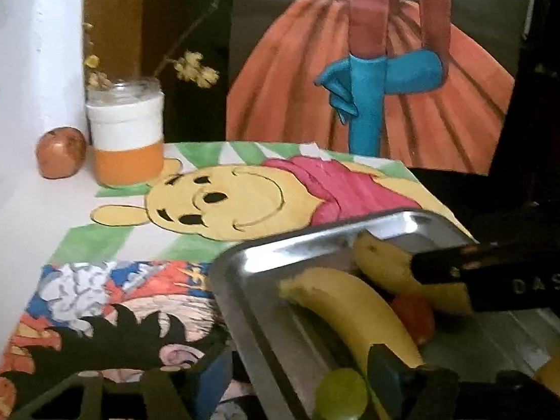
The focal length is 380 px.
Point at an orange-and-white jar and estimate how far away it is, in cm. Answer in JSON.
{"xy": [126, 140], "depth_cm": 32.7}
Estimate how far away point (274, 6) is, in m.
0.525
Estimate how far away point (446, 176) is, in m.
0.762
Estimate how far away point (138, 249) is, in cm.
27.3
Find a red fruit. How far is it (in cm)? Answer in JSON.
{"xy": [415, 317], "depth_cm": 20.4}
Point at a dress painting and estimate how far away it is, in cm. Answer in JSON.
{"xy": [372, 76], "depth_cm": 61.8}
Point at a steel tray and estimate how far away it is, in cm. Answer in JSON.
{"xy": [245, 274], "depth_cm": 25.3}
